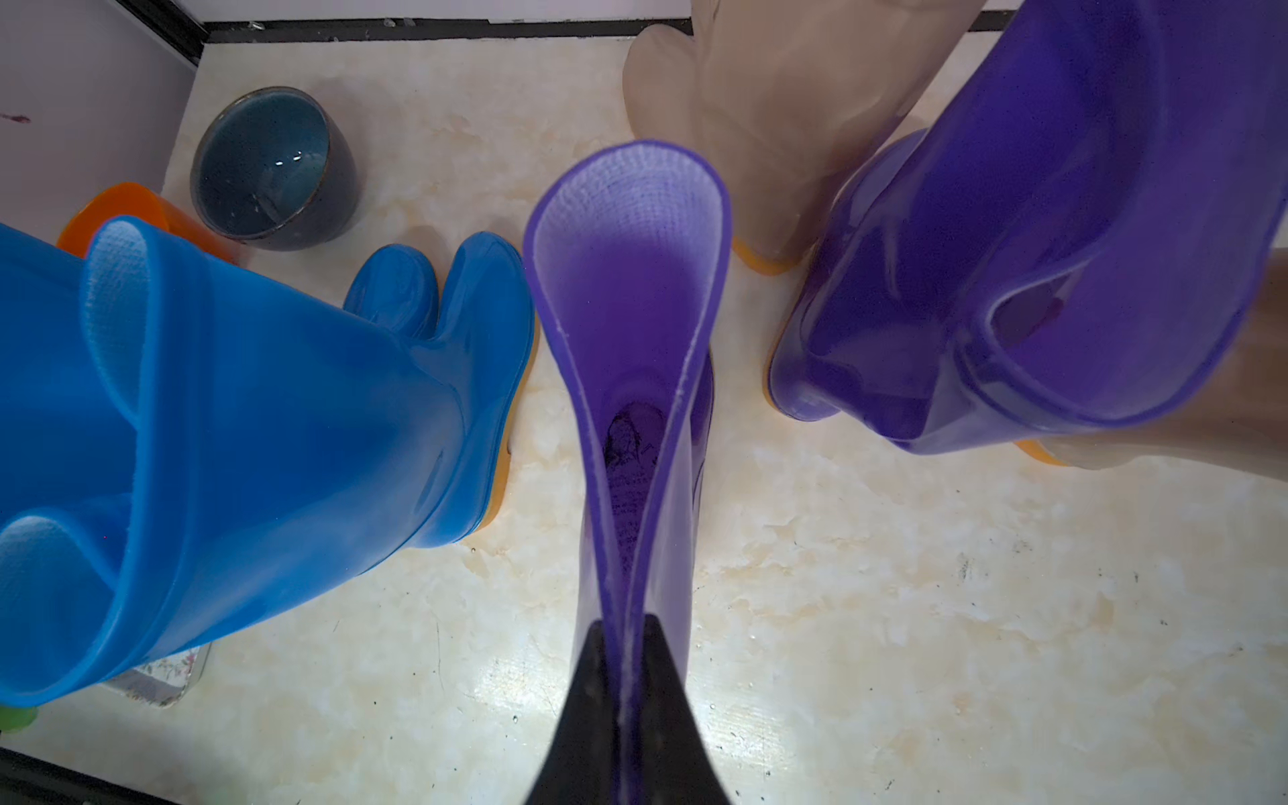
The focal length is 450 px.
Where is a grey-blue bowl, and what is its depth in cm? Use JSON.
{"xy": [275, 174], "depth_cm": 45.0}
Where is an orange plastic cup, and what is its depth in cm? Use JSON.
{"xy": [127, 199], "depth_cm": 41.6}
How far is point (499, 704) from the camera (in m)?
0.362
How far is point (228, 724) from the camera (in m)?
0.391
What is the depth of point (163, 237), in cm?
13.7
